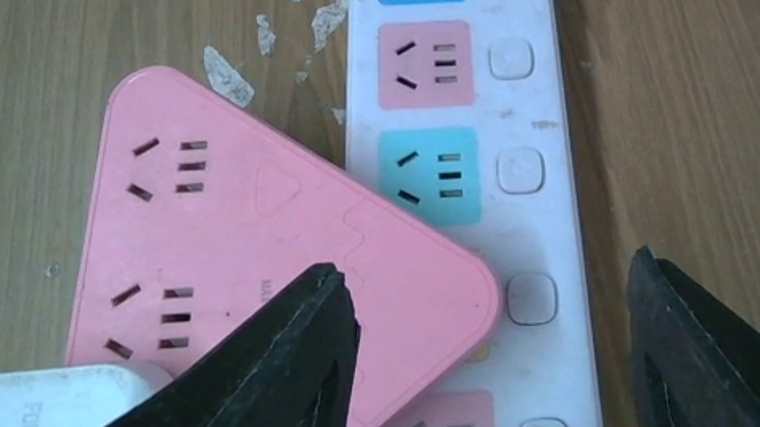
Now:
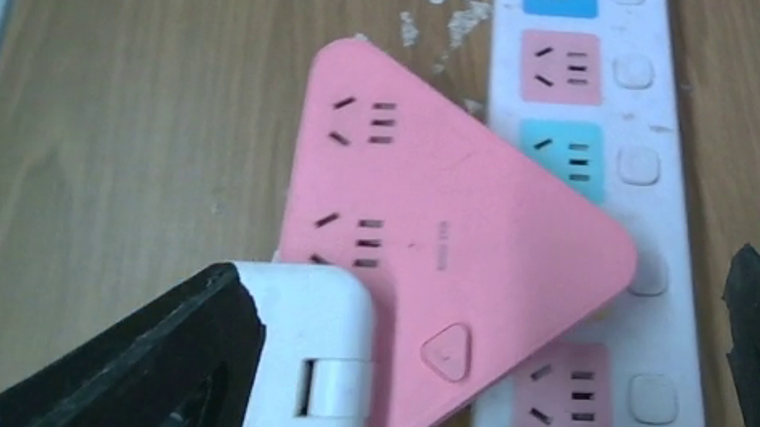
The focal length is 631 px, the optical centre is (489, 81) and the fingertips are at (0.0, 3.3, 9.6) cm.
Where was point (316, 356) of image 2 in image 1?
out of view
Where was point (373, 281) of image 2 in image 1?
[179, 366]
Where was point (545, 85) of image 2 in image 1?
[408, 88]
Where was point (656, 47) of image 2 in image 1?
[537, 26]
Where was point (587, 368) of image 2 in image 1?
[466, 420]
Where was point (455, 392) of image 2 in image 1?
out of view
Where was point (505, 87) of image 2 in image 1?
[362, 95]
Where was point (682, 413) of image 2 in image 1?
out of view
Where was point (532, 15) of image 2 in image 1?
[391, 5]
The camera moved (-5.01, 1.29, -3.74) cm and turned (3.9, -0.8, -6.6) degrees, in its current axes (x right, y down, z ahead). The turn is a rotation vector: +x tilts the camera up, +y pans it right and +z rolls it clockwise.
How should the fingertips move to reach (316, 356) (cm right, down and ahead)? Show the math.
In image 1: out of view, so can't triangulate
Depth by eye: about 17.1 cm
Right of the camera = (x - centre x) * depth / focal length = (316 - 489) * 17.1 / 631 = -4.7 cm
Down from the camera = (y - centre y) * depth / focal length = (356 - 81) * 17.1 / 631 = 7.5 cm
Offset = (right, down, depth) - fingertips = (-4.7, 7.5, 17.1) - (0.0, 3.3, 9.6) = (-4.7, 4.2, 7.5) cm
Between the fingers? no
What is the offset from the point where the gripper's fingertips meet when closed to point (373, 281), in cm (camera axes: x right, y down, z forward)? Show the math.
In image 1: (179, 366)
Lens distortion: small
With the camera's turn undone = (179, 366) rotated by (-3.9, 0.8, 6.6) degrees = (146, 378)
Parallax in x = 146 - 373 = -227 px
Pixels from centre = 146 - 489 = -343 px
Depth = (focal length * move right - pixels from centre * move ahead) / parallax = (631 * (-5.01) - (-343) * (-3.74)) / (-227) = (-3161.31 - 1282.82) / (-227) = -4444.13 / (-227) = 19.6 cm
Right of the camera = (x - centre x) * depth / focal length = (373 - 489) * 19.6 / 631 = -3.6 cm
Down from the camera = (y - centre y) * depth / focal length = (281 - 81) * 19.6 / 631 = 6.2 cm
Offset = (right, down, depth) - fingertips = (-3.6, 6.2, 19.6) - (0.0, 3.3, 9.6) = (-3.6, 2.9, 10.0) cm
Between the fingers? no
